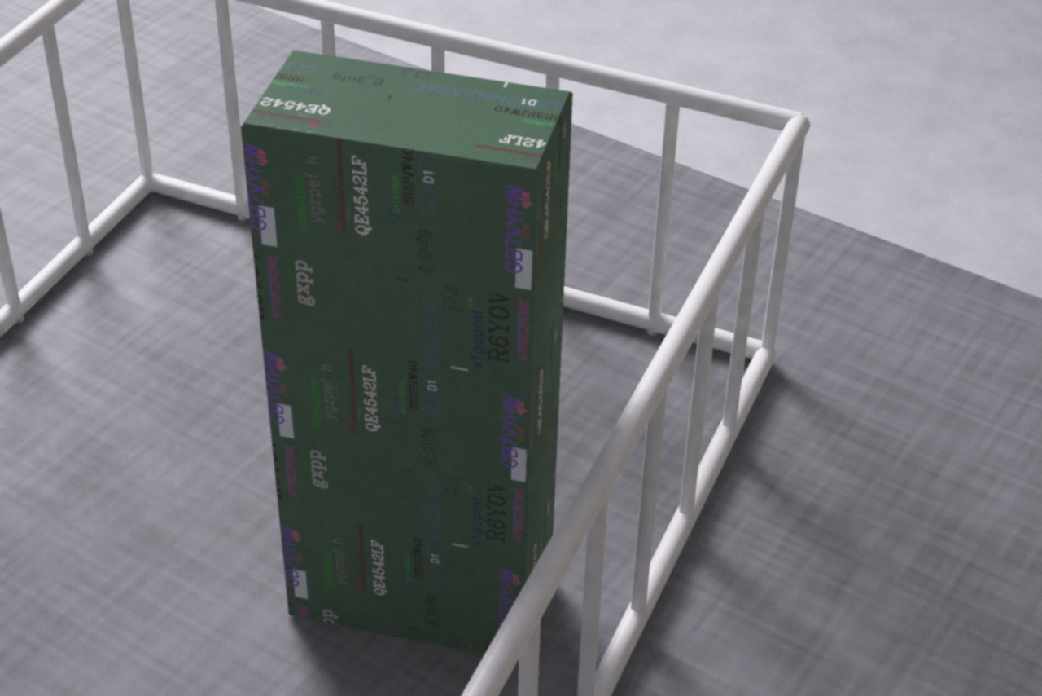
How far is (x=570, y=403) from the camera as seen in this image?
25.82 inches

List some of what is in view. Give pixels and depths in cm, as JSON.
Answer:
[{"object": "box", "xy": [409, 337], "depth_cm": 48.4}]

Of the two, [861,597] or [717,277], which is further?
[861,597]

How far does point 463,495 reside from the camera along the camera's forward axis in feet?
1.700

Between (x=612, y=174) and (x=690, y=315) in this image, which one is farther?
(x=612, y=174)

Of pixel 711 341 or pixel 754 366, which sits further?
pixel 754 366

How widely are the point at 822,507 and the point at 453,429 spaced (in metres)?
0.173

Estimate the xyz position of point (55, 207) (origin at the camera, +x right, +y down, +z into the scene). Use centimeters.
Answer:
(-19.7, -6.0, 74.5)

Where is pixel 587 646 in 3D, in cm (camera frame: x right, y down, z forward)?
(1.9, 8.7, 51.0)

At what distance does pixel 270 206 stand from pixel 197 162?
31.8 centimetres

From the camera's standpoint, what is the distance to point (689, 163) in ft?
6.446

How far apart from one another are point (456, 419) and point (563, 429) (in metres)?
0.150

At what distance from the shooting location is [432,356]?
19.14 inches

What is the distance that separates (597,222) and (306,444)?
0.840 feet

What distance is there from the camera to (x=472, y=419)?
1.632 feet

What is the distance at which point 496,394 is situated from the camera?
489mm

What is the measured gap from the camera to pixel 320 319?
0.488m

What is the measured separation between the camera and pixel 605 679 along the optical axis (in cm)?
54.5
